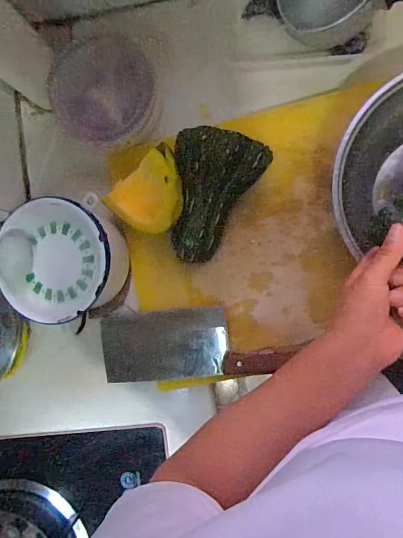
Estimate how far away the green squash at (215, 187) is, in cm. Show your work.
Edge pixels: (252, 138), (178, 259)
Physical span ≈ 17.8 cm
Span in pixels = sqrt((252 - 178)^2 + (259 - 138)^2) = 142 px
Focal length ≈ 390 px
Depth = focal length * physical span / span in pixels = 390 * 17.8 / 142 = 48.9 cm
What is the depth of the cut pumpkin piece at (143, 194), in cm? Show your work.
Edge pixels: (109, 211), (172, 150)
Physical span ≈ 10.8 cm
Span in pixels = sqrt((172 - 109)^2 + (211 - 150)^2) = 88 px
Depth = focal length * physical span / span in pixels = 390 * 10.8 / 88 = 47.9 cm
